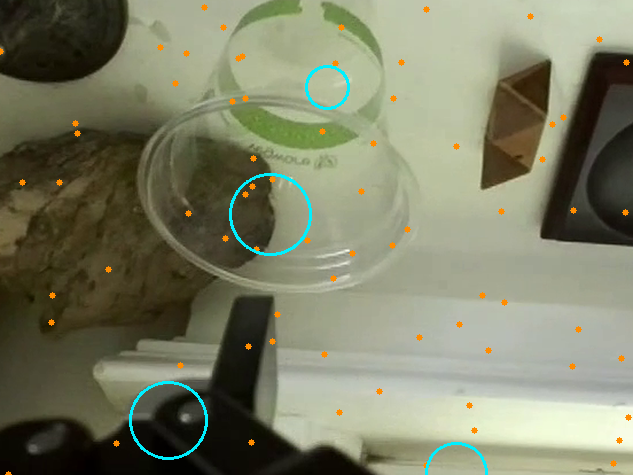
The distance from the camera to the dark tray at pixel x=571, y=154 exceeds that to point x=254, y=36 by 74 mm.
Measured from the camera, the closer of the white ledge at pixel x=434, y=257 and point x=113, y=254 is point x=113, y=254.
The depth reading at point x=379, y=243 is 303 mm.
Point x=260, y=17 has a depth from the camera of 304 mm.
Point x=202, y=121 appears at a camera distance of 397 mm.
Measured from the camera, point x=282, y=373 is 425 mm away.
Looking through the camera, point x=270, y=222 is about 442 mm away.
